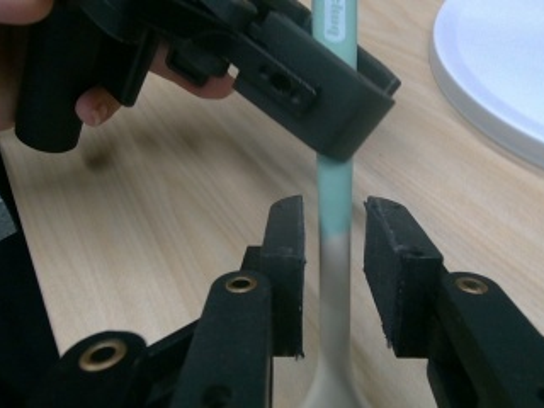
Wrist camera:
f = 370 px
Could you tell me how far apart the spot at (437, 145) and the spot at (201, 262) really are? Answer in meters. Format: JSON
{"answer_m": 0.120}
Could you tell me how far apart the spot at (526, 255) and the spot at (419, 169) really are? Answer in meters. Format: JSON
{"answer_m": 0.056}
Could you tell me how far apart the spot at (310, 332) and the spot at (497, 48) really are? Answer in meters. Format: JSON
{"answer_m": 0.179}
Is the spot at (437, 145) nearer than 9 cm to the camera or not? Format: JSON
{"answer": false}
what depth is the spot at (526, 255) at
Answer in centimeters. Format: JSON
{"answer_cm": 12.9}
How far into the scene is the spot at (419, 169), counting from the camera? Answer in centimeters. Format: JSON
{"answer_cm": 16.2}
